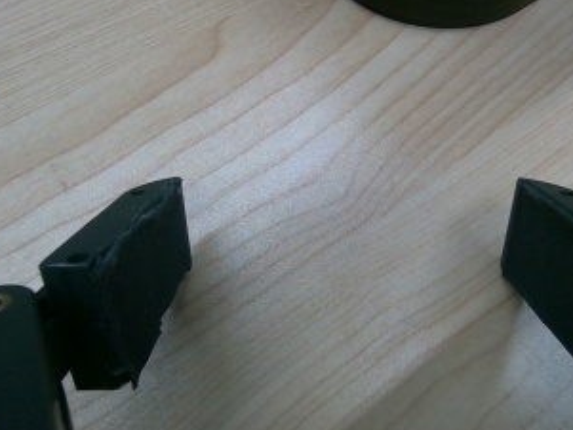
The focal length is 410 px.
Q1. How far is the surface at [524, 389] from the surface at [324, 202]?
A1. 6.4 cm

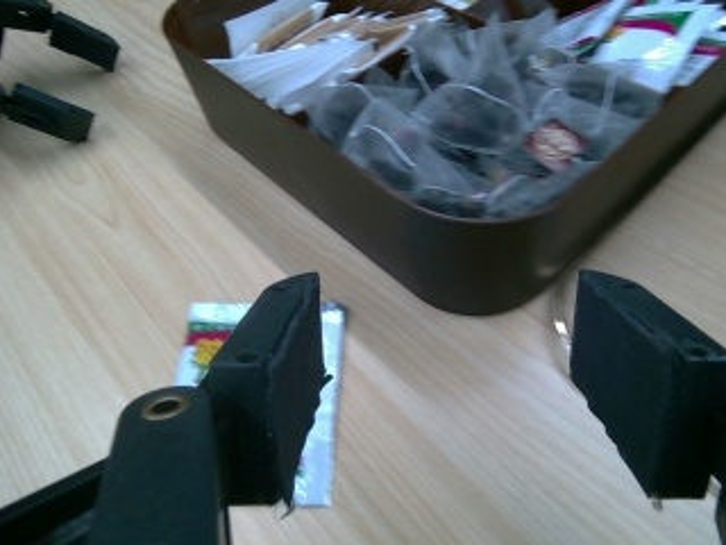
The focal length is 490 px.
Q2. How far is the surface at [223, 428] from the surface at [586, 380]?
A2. 6.6 cm

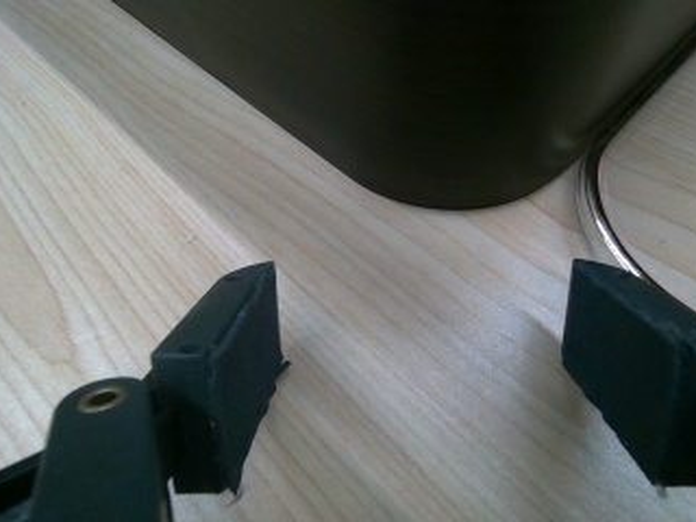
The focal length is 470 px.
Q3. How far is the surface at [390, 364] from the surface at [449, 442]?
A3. 2.0 cm

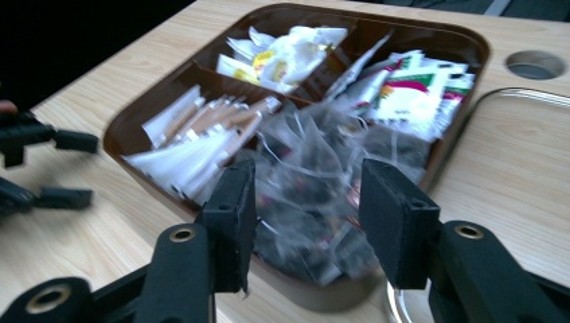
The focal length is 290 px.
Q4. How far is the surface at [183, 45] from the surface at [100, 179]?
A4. 25.4 cm

